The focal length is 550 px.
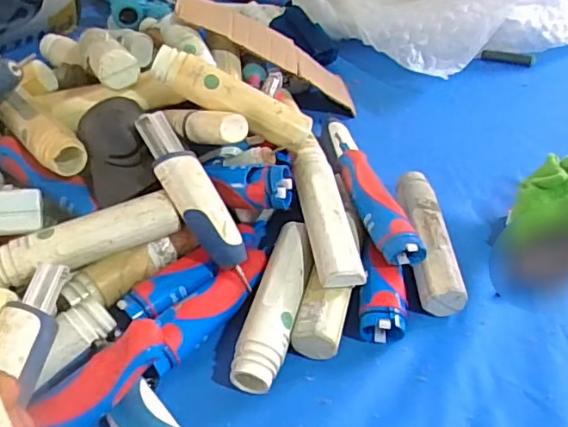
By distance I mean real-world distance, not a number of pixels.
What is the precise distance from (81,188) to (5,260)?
8.4 cm

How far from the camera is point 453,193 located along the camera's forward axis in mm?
536

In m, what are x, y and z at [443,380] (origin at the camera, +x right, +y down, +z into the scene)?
(0.113, 0.118, 0.392)

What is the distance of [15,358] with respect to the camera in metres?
0.33

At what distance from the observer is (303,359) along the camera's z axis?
0.40 m

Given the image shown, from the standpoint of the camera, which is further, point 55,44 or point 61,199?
point 55,44

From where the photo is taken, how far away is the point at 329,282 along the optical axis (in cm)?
40.3

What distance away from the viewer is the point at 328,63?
0.69 m

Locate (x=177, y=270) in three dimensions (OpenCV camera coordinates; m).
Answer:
(-0.084, 0.045, 0.437)

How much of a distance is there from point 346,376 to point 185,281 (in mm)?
139

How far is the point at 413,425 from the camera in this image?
0.37m

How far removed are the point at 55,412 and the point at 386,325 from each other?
226mm

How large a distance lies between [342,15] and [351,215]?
0.35m

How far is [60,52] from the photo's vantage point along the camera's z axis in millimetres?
606

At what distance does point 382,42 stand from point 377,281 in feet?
1.18

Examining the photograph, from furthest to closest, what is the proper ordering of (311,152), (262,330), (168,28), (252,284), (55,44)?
(55,44)
(168,28)
(311,152)
(252,284)
(262,330)

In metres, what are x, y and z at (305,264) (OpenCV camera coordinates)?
(0.016, 0.040, 0.432)

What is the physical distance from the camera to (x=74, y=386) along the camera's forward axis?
0.34 metres

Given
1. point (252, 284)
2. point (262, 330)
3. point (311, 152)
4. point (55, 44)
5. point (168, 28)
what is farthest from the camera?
point (55, 44)

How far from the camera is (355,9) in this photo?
27.76 inches

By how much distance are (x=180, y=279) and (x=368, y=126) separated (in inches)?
11.87

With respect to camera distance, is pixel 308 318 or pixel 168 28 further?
pixel 168 28
